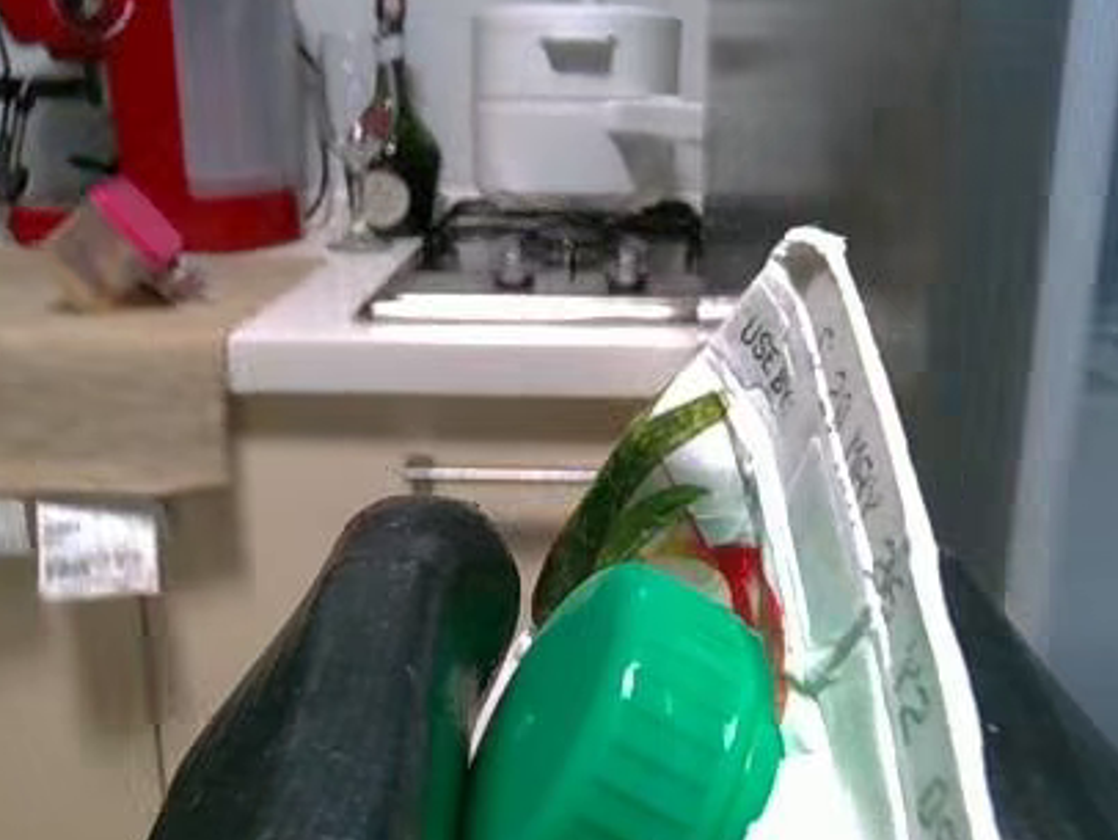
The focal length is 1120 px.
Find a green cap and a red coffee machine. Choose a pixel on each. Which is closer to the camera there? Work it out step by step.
Green cap: at (634, 747), depth ≈ 7.2 cm
Red coffee machine: at (174, 23), depth ≈ 96.2 cm
Compare the depths: 7.2 < 96.2
Closer: green cap
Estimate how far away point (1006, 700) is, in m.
0.071
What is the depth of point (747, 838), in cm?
7.6
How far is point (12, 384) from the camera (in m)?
0.700
